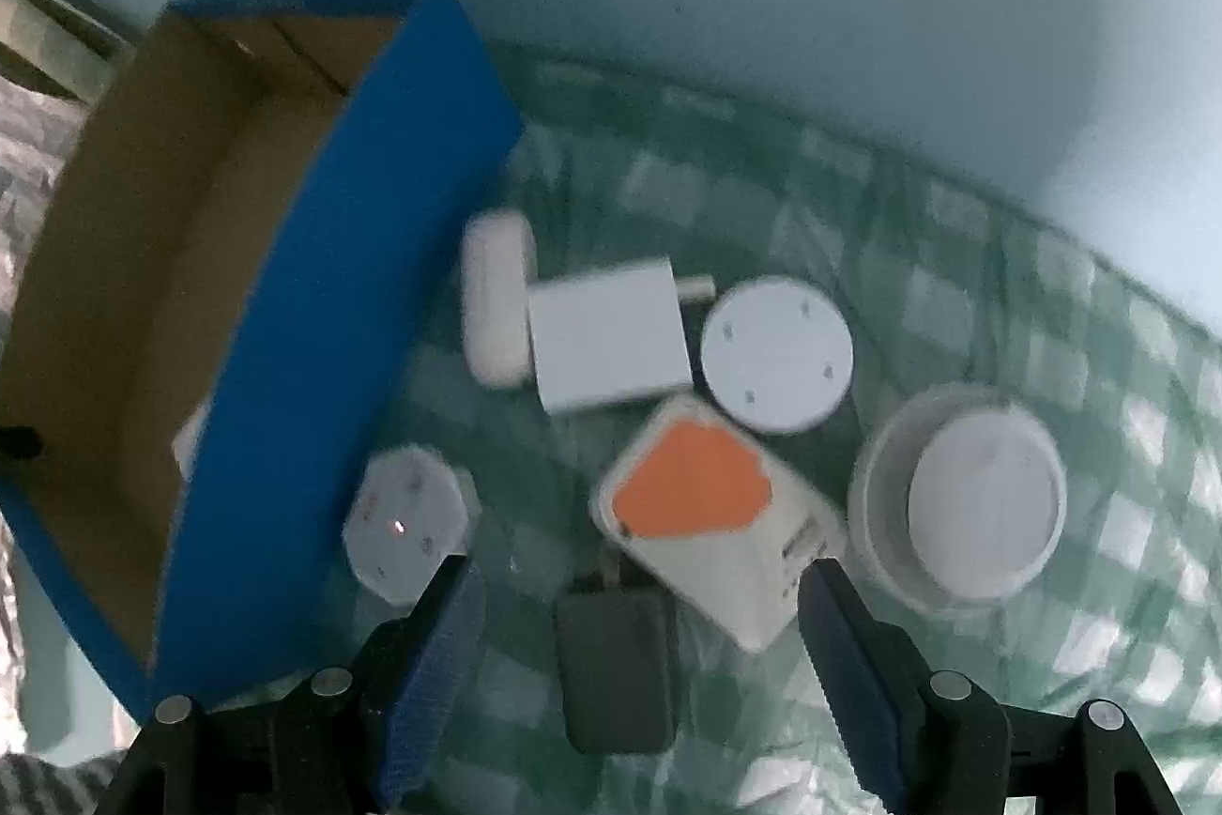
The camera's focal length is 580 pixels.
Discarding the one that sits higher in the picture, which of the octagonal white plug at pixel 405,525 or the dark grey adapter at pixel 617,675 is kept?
the dark grey adapter
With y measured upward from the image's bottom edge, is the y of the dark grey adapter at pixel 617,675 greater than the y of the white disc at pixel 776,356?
no
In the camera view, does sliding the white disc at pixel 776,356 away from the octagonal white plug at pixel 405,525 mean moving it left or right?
right
